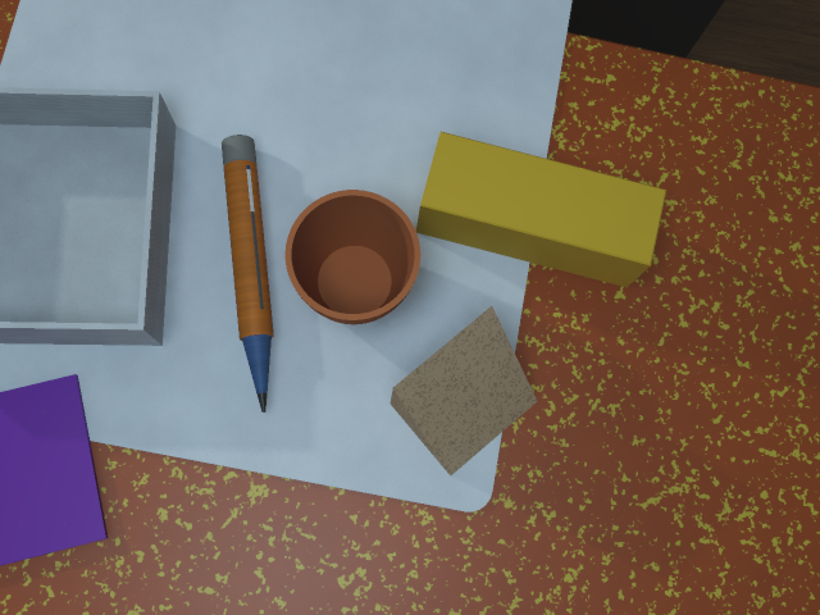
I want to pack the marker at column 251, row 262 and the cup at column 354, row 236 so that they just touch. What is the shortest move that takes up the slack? 2.0 centimeters
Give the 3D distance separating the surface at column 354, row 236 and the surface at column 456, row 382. 10.1 centimeters
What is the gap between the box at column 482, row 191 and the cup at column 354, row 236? 1.2 centimeters
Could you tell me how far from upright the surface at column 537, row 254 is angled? 0 deg
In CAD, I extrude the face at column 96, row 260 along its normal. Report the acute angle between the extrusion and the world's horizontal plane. 90 deg
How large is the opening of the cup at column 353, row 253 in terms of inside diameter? 5.9 centimeters
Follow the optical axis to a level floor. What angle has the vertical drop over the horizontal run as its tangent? 77 deg
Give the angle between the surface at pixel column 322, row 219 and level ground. 82 deg
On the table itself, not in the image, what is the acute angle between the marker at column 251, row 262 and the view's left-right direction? 83 deg
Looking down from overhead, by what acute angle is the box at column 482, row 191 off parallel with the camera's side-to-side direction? 14 deg
